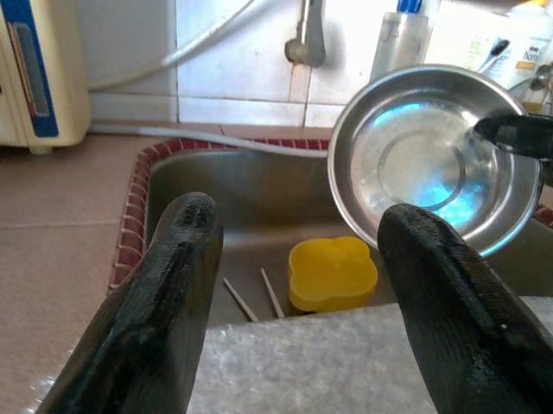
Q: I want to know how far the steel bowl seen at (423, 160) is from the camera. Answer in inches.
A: Maybe 12.2 in.
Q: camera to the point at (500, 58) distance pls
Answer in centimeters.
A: The camera is 53.7 cm from the point at (500, 58).
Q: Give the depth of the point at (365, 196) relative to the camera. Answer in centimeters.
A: I'd say 31.2 cm.
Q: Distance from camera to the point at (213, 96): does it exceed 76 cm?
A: no
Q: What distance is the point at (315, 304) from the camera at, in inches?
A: That's 15.1 in.
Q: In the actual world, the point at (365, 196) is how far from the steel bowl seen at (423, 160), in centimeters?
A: They're about 6.1 cm apart.
